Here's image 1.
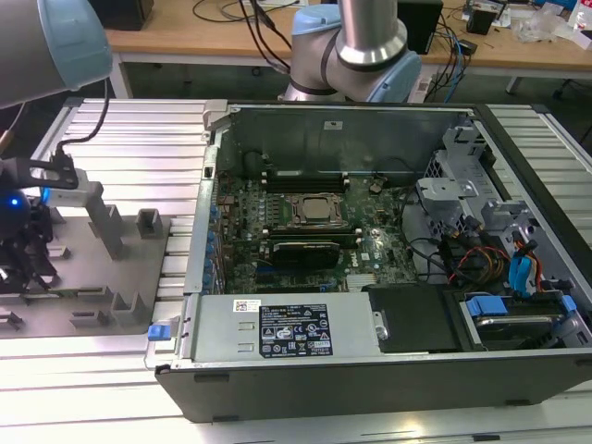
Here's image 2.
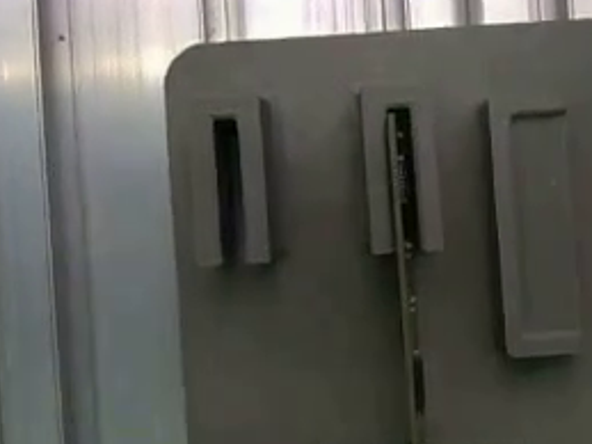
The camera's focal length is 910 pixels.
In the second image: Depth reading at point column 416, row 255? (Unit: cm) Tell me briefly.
Approximately 20.9 cm.

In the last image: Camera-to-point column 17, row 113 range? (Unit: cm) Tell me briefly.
Estimated at 22.1 cm.

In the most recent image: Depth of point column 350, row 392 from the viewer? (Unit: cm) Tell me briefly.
Around 21.2 cm.

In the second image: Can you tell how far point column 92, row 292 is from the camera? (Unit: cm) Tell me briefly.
Close to 22.2 cm.

